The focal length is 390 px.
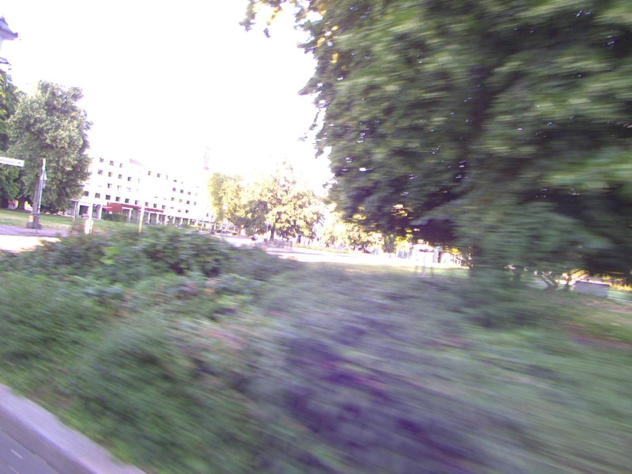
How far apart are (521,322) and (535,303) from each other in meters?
0.26

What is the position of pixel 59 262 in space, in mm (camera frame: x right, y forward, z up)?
(-3717, 5482, -359)

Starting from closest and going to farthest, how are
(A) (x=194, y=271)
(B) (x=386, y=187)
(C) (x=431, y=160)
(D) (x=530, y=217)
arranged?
(D) (x=530, y=217) < (C) (x=431, y=160) < (A) (x=194, y=271) < (B) (x=386, y=187)

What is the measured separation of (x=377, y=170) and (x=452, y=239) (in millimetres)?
4034

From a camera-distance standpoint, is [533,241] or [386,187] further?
[386,187]

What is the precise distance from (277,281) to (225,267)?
1228mm

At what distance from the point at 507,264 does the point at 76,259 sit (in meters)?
5.67

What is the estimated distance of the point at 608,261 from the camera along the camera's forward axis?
15.0 ft

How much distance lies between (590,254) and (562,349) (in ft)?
6.00

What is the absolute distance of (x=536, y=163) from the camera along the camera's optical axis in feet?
14.9

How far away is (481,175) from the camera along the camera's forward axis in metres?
6.38

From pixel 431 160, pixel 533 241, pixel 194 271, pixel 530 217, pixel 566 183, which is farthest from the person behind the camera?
pixel 194 271

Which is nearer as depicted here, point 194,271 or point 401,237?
point 194,271

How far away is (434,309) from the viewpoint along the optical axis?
4.26m

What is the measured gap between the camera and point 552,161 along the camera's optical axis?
14.2 feet

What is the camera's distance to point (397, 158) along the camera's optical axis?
5.05 m

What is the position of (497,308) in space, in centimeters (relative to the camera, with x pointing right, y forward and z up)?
(170, 373, -65)

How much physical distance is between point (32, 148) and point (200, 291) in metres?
26.7

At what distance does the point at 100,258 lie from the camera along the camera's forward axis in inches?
222

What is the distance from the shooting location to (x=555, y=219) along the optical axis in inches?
164

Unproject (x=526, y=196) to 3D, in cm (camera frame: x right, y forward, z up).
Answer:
(247, 472, 45)

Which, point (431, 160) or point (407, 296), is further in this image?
point (431, 160)

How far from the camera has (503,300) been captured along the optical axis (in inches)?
151
